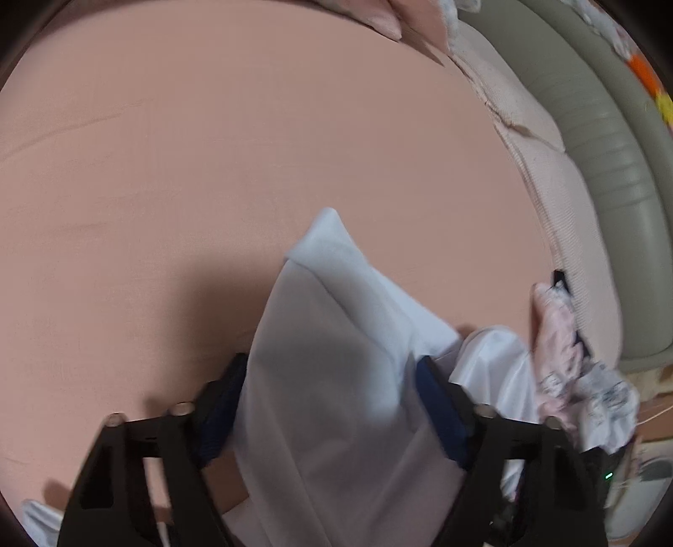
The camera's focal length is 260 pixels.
- What is the range offset of the surface at (538, 287) behind the surface at (203, 307)? Roughly is fine. Answer in a sentence.
- The gap is 15 cm.
- I'm trying to figure out if the surface at (263, 221) or the surface at (173, 297) is closer to the camera. Which? Tell me briefly.
- The surface at (173, 297).
- Tell me if the surface at (112, 260) is nearer to the camera than 20 cm. Reply YES or NO.
- YES
- Depth reading at the surface at (189, 390)? Roughly is fine. Answer in a sentence.
- It's about 10 cm away.
